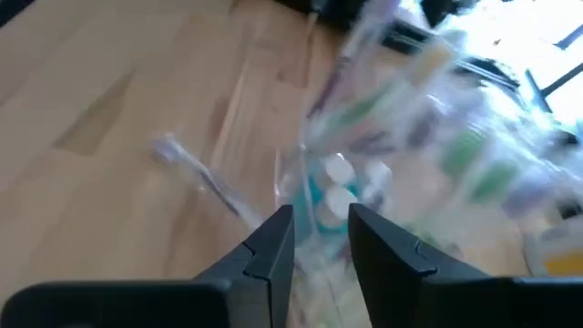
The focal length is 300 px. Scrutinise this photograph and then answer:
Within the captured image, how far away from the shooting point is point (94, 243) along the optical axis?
8.46 inches

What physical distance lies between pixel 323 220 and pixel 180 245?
119 millimetres

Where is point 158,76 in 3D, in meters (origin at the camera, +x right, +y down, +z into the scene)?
(-0.149, -0.093, 0.315)

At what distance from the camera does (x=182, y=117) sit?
0.980 ft

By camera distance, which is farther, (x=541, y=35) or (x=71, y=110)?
(x=541, y=35)

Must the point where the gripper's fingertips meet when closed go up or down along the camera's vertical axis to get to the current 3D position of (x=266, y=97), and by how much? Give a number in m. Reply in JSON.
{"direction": "up", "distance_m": 0.098}

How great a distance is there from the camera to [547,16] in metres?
2.658

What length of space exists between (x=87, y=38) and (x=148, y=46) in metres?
0.059

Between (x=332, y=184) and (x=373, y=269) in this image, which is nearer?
(x=373, y=269)

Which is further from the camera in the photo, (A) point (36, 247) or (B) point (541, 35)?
(B) point (541, 35)

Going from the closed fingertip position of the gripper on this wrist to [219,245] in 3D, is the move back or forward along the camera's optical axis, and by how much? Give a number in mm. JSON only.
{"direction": "forward", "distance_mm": 135}

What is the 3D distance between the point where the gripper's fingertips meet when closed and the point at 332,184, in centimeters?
9.3

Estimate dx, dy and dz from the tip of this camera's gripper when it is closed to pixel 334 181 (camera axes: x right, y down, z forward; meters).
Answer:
(0.015, -0.006, 0.091)

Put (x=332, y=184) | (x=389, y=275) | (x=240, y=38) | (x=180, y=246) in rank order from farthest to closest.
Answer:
(x=240, y=38) → (x=180, y=246) → (x=332, y=184) → (x=389, y=275)

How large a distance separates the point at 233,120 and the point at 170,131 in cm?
6.5

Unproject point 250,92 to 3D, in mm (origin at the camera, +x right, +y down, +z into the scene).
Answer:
(-55, -84, 348)

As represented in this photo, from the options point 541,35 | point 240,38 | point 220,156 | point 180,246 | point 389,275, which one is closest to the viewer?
point 389,275

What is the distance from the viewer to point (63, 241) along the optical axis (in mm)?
209

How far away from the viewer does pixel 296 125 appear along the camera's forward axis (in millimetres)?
345

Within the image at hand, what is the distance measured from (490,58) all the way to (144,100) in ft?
2.113

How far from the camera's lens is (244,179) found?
0.285m

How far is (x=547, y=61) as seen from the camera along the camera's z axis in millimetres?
2828

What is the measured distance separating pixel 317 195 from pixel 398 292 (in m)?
0.142

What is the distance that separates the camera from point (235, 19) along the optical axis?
40.9 cm

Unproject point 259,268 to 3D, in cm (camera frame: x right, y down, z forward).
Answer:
(-0.8, 2.2, 6.1)

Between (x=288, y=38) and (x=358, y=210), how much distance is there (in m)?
0.383

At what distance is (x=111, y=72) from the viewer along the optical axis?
0.298m
